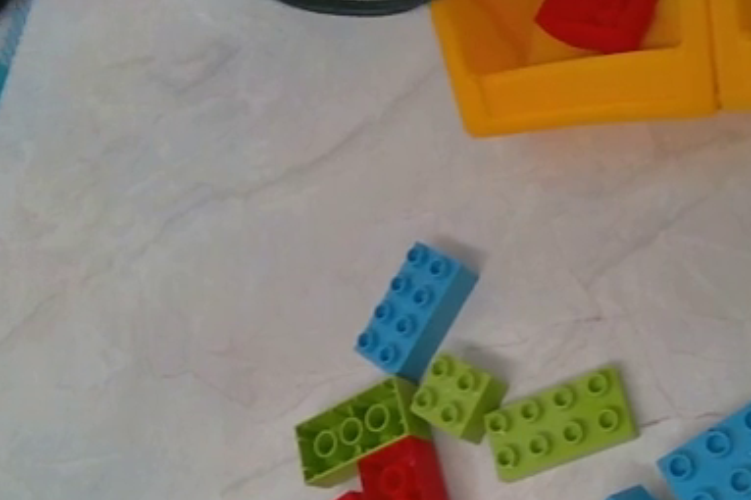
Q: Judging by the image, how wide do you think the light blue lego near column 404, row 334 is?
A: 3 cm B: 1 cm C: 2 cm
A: A
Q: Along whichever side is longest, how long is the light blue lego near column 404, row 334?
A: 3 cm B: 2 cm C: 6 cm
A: C
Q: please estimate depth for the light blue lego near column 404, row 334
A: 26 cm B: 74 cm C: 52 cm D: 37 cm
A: D
